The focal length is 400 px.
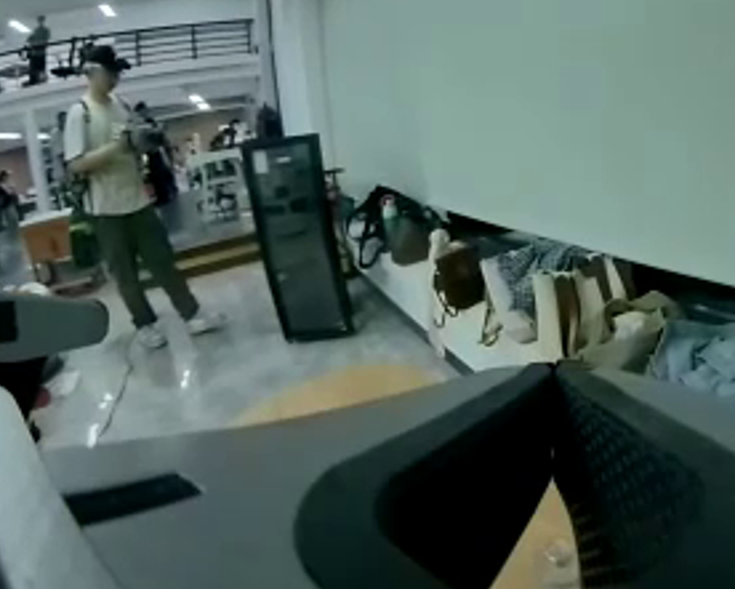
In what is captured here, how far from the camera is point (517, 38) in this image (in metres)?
0.954

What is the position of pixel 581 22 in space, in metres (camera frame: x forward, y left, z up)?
(0.710, -0.464, 0.636)

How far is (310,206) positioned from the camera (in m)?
2.125

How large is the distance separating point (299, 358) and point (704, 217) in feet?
6.560

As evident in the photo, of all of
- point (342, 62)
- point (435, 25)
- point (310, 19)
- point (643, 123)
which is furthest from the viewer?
point (310, 19)

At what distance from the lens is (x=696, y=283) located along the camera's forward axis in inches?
34.00

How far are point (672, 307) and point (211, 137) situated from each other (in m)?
5.693

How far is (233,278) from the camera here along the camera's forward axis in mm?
3827

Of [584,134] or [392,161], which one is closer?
[584,134]

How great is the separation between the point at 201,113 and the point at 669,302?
583.0 centimetres

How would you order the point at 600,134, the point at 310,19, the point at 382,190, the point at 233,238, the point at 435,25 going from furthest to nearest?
the point at 233,238
the point at 310,19
the point at 382,190
the point at 435,25
the point at 600,134

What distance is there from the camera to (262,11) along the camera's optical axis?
4426mm

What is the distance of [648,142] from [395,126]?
158.5 cm

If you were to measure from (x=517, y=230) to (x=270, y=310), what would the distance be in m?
2.051

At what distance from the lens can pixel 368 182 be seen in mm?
2811

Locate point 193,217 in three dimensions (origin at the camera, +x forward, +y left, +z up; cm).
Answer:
(481.1, 197.9, 75.4)

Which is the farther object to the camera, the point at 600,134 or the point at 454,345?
the point at 454,345

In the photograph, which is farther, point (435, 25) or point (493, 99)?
point (435, 25)

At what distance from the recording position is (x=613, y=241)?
0.884 meters

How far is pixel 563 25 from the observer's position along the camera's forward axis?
2.522 feet

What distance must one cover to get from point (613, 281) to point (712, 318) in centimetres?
28.3

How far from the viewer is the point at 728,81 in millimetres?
440

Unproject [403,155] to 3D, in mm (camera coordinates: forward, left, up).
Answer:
(2066, -156, 703)
